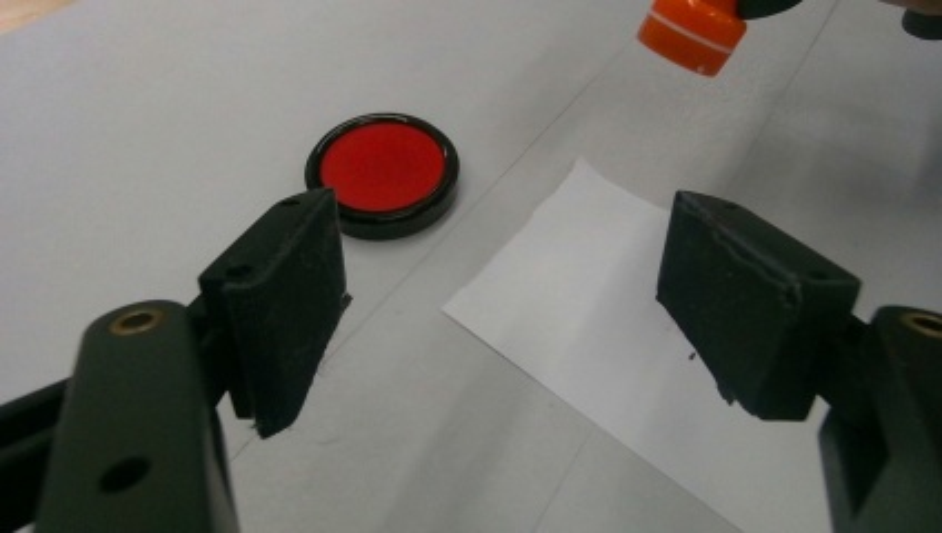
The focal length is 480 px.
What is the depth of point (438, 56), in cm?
28.3
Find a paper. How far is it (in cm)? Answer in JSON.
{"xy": [558, 305], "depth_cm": 19.5}
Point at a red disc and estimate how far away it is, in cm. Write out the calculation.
Pixel: (383, 161)
Opposite edges: (321, 167), (443, 167)
Apparent size = 443 - 321 = 122 px
True size ≈ 5.5 cm
Depth = focal length × true size / apparent size = 480 × 5.5 / 122 = 21.6 cm
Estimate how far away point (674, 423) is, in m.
0.17
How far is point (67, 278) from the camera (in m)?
0.20
